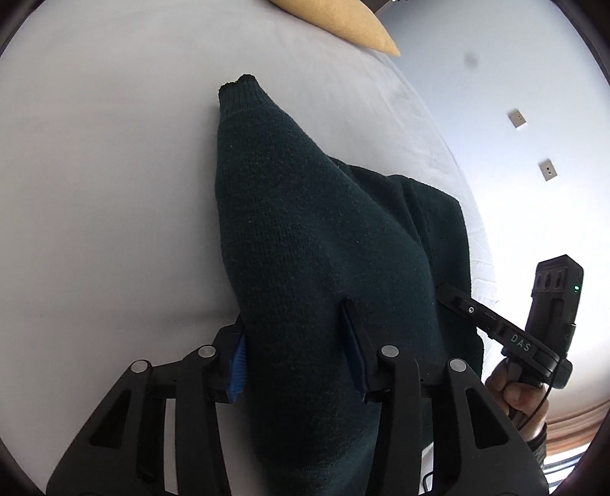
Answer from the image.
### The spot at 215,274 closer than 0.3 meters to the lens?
yes

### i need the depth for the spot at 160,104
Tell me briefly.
I'd say 0.130 meters.

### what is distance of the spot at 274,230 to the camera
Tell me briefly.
About 0.108 meters from the camera.

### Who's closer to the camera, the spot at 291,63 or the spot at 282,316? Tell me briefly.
It's the spot at 282,316.

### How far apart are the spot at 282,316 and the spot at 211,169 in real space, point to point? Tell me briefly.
About 0.101 meters, straight-line.

